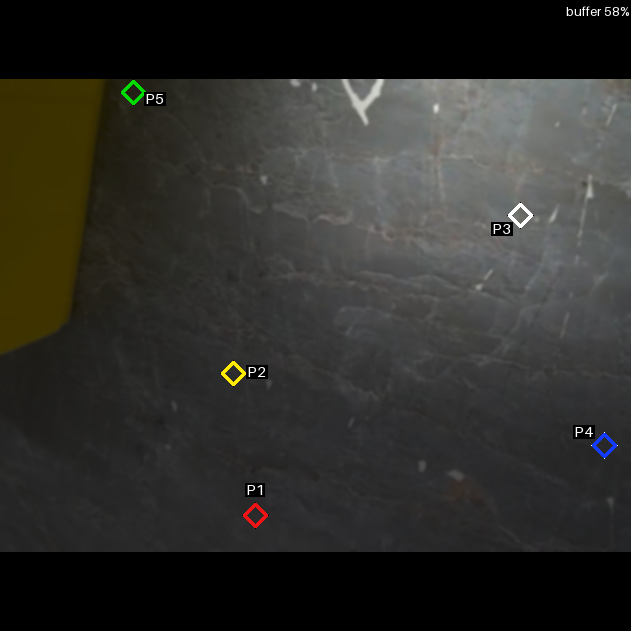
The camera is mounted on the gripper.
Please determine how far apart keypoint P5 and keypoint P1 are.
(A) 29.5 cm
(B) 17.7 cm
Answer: B
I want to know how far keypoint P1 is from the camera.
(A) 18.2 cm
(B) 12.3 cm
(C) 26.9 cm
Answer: C
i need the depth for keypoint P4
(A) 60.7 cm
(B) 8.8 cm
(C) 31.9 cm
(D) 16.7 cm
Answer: D
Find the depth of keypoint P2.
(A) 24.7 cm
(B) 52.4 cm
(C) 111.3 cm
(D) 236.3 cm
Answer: A
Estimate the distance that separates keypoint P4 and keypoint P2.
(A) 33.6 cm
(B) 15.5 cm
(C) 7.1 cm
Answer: B
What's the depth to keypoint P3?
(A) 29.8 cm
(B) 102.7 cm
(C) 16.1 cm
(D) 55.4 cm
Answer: C
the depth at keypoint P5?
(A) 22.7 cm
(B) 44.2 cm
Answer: A
